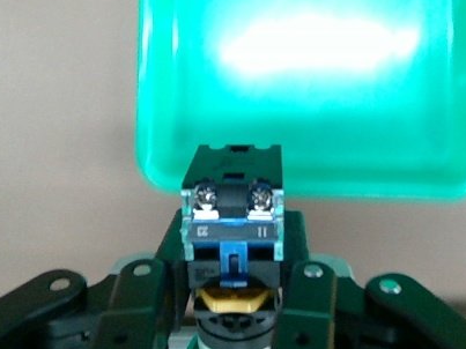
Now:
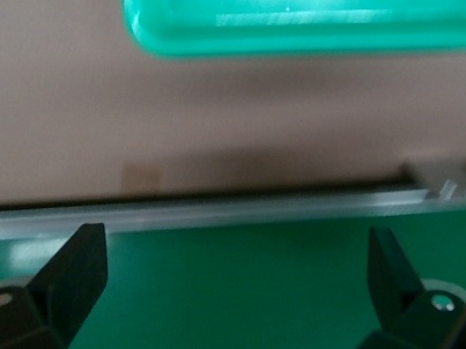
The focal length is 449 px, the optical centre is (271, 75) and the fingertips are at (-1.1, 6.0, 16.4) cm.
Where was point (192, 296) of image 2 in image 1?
out of view
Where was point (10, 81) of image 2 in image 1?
[28, 203]
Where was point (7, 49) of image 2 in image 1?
[28, 173]
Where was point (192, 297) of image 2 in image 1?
out of view
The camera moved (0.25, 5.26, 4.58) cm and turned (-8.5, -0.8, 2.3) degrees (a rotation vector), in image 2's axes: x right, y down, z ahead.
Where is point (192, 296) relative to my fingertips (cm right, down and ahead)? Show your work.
In image 1: out of view, so can't triangulate
Depth by eye ≈ 26.3 cm
Right of the camera = (x − centre x) × depth / focal length = (192 − 271) × 26.3 / 449 = -4.6 cm
Down from the camera = (y − centre y) × depth / focal length = (296 − 75) × 26.3 / 449 = 12.9 cm
Offset = (right, down, depth) − fingertips = (-4.6, 12.9, 26.3) − (-1.1, 6.0, 16.4) = (-3.5, 6.9, 9.9) cm
Between the fingers? no
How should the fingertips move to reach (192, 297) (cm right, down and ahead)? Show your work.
In image 1: out of view, so can't triangulate
Depth by eye ≈ 26.3 cm
Right of the camera = (x − centre x) × depth / focal length = (192 − 271) × 26.3 / 449 = -4.6 cm
Down from the camera = (y − centre y) × depth / focal length = (297 − 75) × 26.3 / 449 = 13.0 cm
Offset = (right, down, depth) − fingertips = (-4.6, 13.0, 26.3) − (-1.1, 6.0, 16.4) = (-3.5, 7.0, 9.9) cm
Between the fingers? no
